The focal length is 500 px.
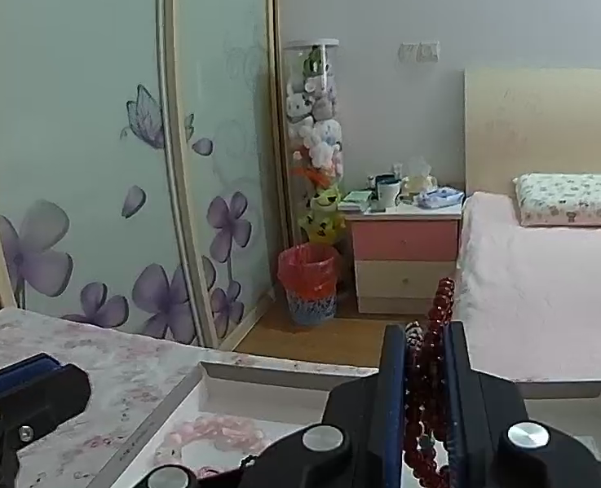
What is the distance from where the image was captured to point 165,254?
5.374ft

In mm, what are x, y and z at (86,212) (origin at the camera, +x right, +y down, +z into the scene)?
(-590, -76, 1282)

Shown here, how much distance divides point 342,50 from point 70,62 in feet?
4.468

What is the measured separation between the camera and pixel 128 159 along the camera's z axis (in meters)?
1.441

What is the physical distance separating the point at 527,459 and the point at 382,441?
0.080 ft

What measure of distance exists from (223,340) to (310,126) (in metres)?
0.956

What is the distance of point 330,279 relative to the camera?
2079mm

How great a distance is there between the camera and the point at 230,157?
1978mm

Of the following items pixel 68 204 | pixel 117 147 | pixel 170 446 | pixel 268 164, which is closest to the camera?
pixel 170 446

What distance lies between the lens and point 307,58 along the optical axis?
210.0 centimetres

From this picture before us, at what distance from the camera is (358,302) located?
7.371ft

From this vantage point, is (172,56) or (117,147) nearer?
(117,147)

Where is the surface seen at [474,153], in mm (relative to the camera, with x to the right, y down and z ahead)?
(737, -389, 2041)

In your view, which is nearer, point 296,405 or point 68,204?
point 296,405

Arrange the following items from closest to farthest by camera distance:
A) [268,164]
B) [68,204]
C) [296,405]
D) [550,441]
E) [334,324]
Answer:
[550,441], [296,405], [68,204], [334,324], [268,164]

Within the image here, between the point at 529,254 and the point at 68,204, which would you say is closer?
the point at 68,204

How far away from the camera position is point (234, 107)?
1.982 meters

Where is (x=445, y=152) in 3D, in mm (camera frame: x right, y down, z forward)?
(643, -410, 2161)

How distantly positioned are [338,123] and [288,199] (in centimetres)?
47.6

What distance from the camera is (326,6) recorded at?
2150 mm

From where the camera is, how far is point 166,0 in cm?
147.5

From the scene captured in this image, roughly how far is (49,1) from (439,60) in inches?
63.99

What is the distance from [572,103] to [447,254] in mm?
846
